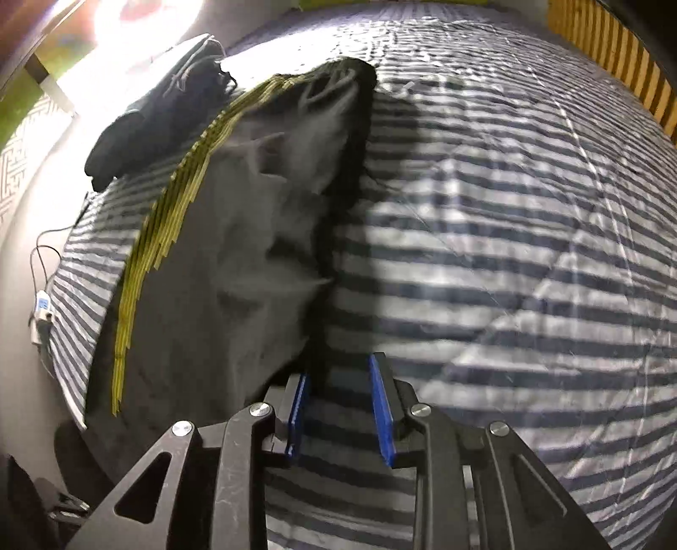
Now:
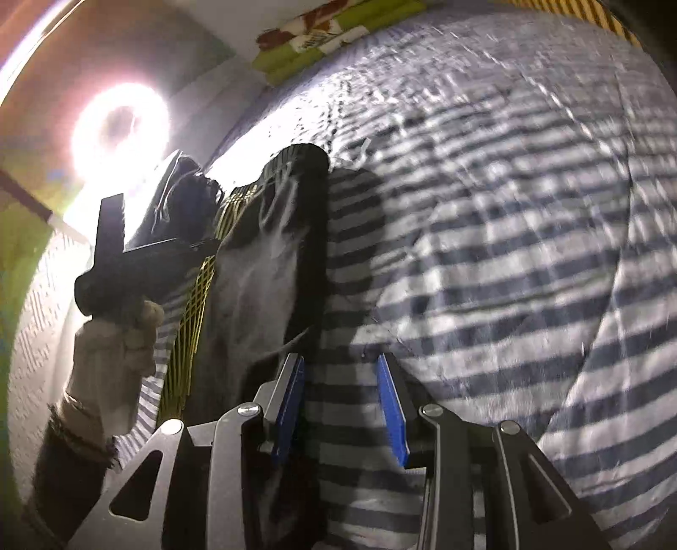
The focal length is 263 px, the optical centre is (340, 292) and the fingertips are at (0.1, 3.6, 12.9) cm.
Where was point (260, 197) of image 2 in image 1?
[306, 83]
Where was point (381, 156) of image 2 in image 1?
[420, 98]
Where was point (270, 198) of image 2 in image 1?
[319, 88]
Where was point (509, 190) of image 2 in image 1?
[516, 157]
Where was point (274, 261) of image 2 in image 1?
[316, 135]
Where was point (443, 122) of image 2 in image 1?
[477, 96]
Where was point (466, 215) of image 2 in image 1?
[481, 159]
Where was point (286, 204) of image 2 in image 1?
[341, 99]
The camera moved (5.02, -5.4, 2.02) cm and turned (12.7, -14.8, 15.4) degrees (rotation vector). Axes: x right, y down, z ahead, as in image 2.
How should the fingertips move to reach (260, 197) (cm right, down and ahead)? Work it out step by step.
In image 1: (306, 83)
Lens distortion: too large to triangulate
Depth by eye ≈ 22.9 cm
Right of the camera ≈ -7.6 cm
Down from the camera ≈ -9.0 cm
From the fingertips = (right, down, depth) − fingertips = (-7.6, -9.0, 22.9) − (0.1, 3.6, 12.9) = (-7.7, -12.6, 10.0) cm
Between the fingers? no
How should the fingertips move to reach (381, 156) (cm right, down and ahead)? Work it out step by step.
In image 1: (420, 98)
Lens distortion: noticeable, but triangulation still works here
Without the rotation = (420, 98) rotated by (-12.7, 14.8, -15.4) degrees = (437, 143)
Shift in x = 437 − 381 = 56 px
Pixels from centre = 437 − 340 = 97 px
Depth = (focal length × move right − pixels from centre × move ahead) ÷ shift = (263 × 5.02 − 97 × 2.02) ÷ 56 = (1320.26 − 195.94) ÷ 56 = 1124.32 ÷ 56 = 20.1 cm
Right of the camera ≈ 3.5 cm
Down from the camera ≈ -11.7 cm
From the fingertips = (right, down, depth) − fingertips = (3.5, -11.7, 20.1) − (0.1, 3.6, 12.9) = (3.4, -15.3, 7.2) cm
Between the fingers? no
